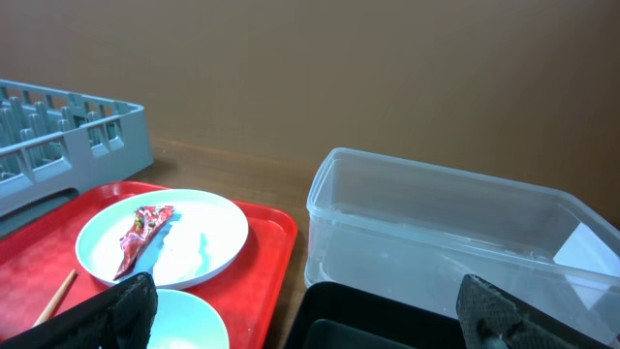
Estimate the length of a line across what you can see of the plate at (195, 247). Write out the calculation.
True span: about 18.0 cm
Edge pixels: (77, 238), (245, 238)
Span in pixels = 245 - 77 = 168 px
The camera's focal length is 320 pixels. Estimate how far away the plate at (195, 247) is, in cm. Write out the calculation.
Distance from the camera = focal length * true span / span in pixels = 320 * 18.0 / 168 = 34.3 cm
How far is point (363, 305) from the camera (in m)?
0.292
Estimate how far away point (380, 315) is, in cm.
28.9
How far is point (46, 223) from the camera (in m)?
0.370
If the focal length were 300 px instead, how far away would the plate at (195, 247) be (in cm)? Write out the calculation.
Distance from the camera = focal length * true span / span in pixels = 300 * 18.0 / 168 = 32.1 cm
